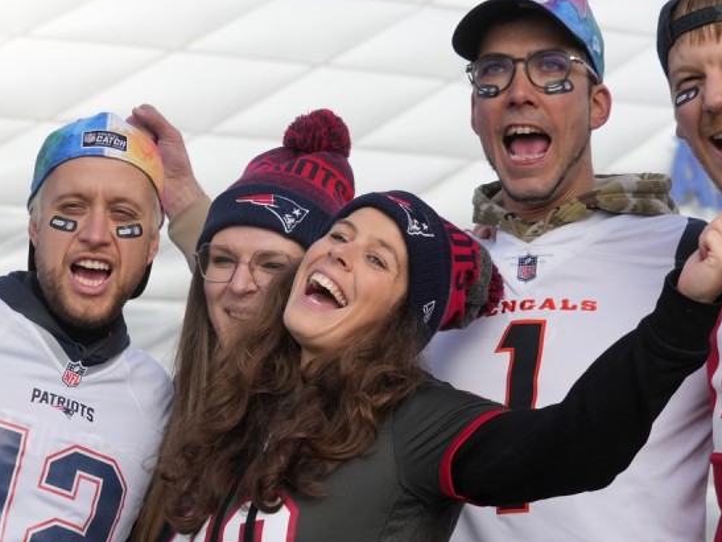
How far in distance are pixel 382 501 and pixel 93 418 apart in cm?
91

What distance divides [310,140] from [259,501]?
142 cm

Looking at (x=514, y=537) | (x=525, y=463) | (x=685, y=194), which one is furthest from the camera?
(x=685, y=194)

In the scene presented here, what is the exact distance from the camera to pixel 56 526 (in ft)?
10.1

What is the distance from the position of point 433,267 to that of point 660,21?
0.74 meters

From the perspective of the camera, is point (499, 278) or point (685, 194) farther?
point (685, 194)

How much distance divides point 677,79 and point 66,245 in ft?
4.50

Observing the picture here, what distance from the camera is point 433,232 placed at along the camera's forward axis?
2877 millimetres

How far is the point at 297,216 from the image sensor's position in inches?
140

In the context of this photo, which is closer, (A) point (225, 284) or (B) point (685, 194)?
(A) point (225, 284)

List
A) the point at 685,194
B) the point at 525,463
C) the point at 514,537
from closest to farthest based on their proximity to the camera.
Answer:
the point at 525,463, the point at 514,537, the point at 685,194

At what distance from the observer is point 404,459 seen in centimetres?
260

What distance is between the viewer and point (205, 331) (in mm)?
3466

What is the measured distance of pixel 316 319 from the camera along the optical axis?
2810 millimetres

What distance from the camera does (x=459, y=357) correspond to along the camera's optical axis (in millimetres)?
3206

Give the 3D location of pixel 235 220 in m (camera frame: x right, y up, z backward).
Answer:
(-0.30, 0.12, -3.55)

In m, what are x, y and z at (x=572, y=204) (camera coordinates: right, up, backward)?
(0.45, 0.14, -3.30)

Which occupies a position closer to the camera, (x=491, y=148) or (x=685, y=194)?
(x=491, y=148)

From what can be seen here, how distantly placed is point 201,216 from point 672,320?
7.01 ft

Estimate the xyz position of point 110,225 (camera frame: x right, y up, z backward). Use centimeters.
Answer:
(-58, 11, -342)

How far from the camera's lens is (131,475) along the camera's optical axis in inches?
127

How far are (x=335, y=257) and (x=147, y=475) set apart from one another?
29.6 inches

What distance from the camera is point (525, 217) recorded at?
3.39m
